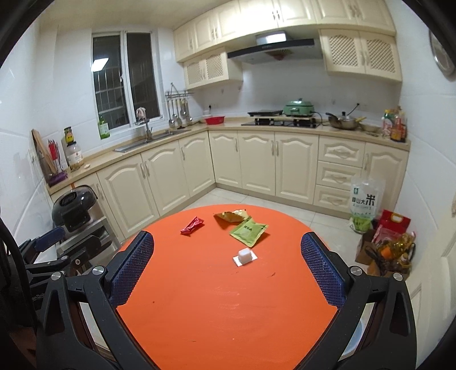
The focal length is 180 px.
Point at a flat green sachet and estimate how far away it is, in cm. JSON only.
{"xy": [248, 230], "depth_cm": 44.6}
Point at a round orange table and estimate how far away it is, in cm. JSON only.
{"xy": [228, 313], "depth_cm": 25.7}
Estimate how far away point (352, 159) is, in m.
1.16
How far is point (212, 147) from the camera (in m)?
2.04
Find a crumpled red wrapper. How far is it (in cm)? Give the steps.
Position in the image: (192, 225)
Endpoints: (180, 234), (201, 219)
Span in pixels = sqrt((201 - 180)^2 + (234 - 219)^2) = 26 px
Real span: about 7.8 cm
Distance from the camera = focal length * real span / span in pixels = 180 * 7.8 / 26 = 54.0 cm
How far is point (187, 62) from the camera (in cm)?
203.4
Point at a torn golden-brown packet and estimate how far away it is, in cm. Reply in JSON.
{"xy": [231, 215], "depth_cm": 50.2}
